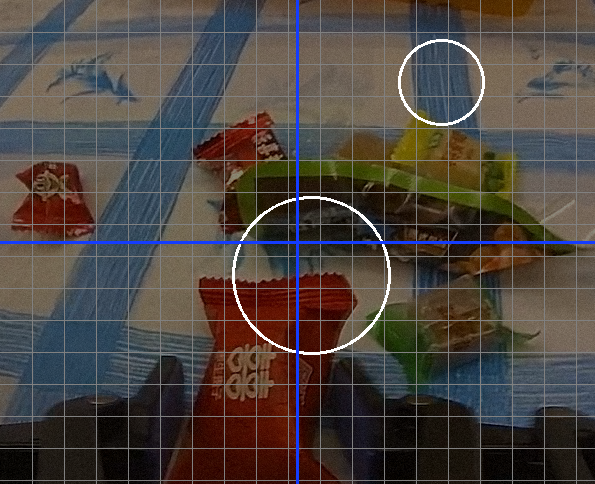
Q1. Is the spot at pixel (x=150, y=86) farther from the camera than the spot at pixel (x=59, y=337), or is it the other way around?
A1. The spot at pixel (x=150, y=86).

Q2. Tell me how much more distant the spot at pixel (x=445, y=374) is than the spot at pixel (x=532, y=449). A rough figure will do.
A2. Approximately 9 centimeters.

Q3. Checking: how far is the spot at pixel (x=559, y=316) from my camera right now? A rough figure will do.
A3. Approximately 19 centimeters.

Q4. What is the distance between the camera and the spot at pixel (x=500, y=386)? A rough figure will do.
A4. Approximately 17 centimeters.

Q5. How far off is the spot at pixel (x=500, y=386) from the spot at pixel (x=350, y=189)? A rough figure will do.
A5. Approximately 7 centimeters.

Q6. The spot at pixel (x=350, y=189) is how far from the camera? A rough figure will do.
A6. Approximately 19 centimeters.

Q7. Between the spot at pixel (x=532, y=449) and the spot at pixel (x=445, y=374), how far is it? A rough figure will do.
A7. Approximately 9 centimeters.

